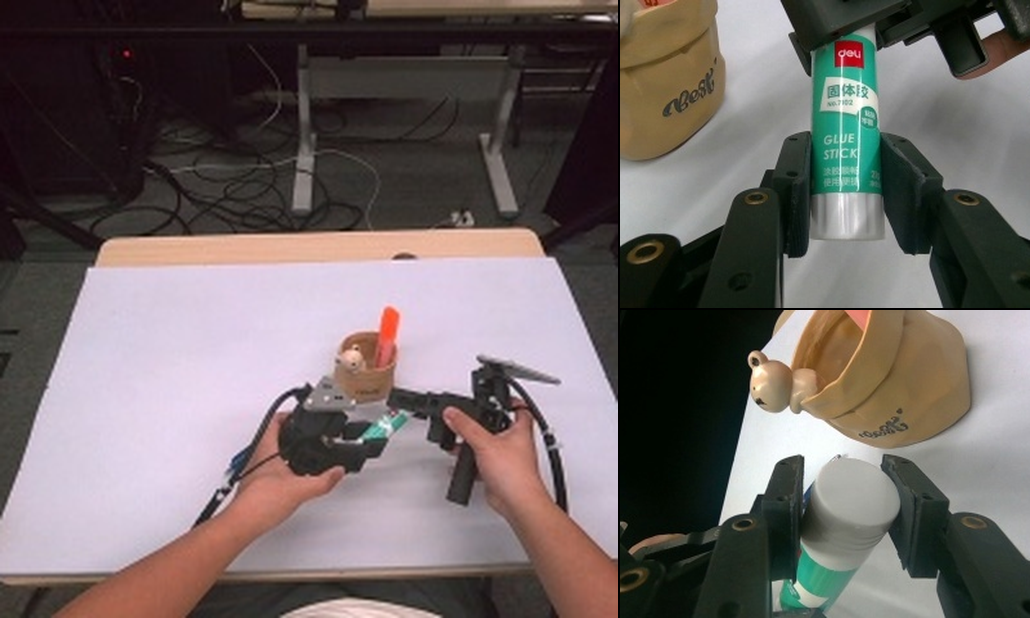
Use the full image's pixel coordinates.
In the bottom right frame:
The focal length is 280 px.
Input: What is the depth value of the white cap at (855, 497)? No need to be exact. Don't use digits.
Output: Three inches.
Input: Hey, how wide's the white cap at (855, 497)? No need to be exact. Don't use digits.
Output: One inch.
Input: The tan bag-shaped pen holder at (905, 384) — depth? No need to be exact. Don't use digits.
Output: Five inches.
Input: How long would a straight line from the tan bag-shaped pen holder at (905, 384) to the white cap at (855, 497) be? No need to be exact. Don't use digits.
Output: Three inches.
